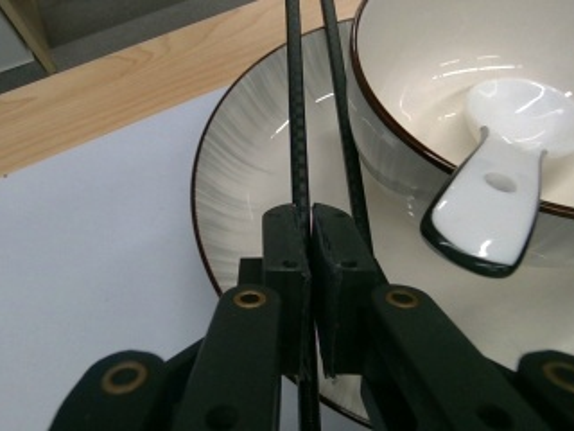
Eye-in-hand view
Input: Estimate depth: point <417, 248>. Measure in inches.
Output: Approx. 6.0 inches
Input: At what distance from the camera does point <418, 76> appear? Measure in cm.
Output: Approx. 14.9 centimeters
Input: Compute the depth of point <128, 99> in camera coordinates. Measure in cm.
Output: Approx. 23.9 centimeters
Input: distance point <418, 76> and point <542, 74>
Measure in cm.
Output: Approx. 4.7 centimeters
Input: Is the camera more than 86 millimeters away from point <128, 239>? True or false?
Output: True
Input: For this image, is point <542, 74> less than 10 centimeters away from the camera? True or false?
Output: False
